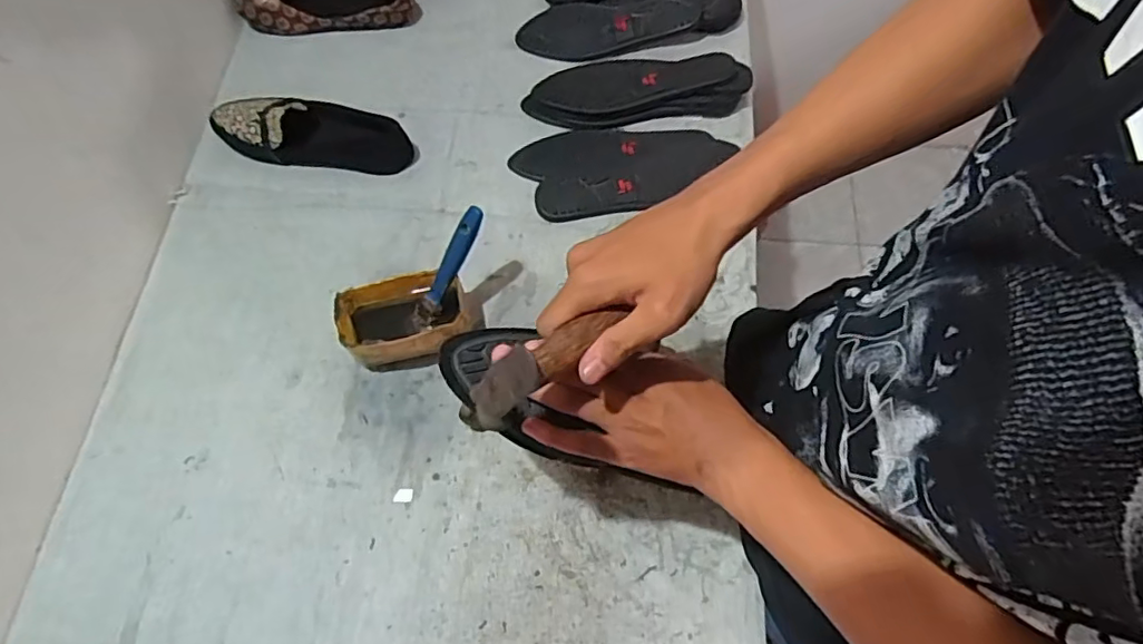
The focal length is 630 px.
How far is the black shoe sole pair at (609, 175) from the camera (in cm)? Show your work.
Opposite edges: (522, 177), (735, 144)
Actual size parallel to the image plane ≈ 25.3 cm
Apparent size = √((735 − 522)² + (177 − 144)²) = 216 px
Depth = focal length × actual size / apparent size = 630 × 25.3 / 216 = 73.8 cm
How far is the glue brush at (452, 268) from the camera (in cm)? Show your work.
Opposite edges: (480, 207), (417, 331)
Actual size parallel to the image plane ≈ 13.7 cm
Apparent size = √((480 − 417)² + (331 − 207)²) = 139 px
Depth = focal length × actual size / apparent size = 630 × 13.7 / 139 = 62.1 cm
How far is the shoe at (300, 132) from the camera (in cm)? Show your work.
Opposite edges: (209, 124), (413, 144)
Actual size parallel to the image plane ≈ 24.5 cm
Apparent size = √((413 − 209)² + (144 − 124)²) = 205 px
Depth = focal length × actual size / apparent size = 630 × 24.5 / 205 = 75.3 cm
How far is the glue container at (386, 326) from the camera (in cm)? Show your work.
Opposite edges: (338, 342), (479, 307)
Actual size parallel to the image plane ≈ 14.9 cm
Apparent size = √((479 − 338)² + (342 − 307)²) = 145 px
Depth = focal length × actual size / apparent size = 630 × 14.9 / 145 = 64.7 cm
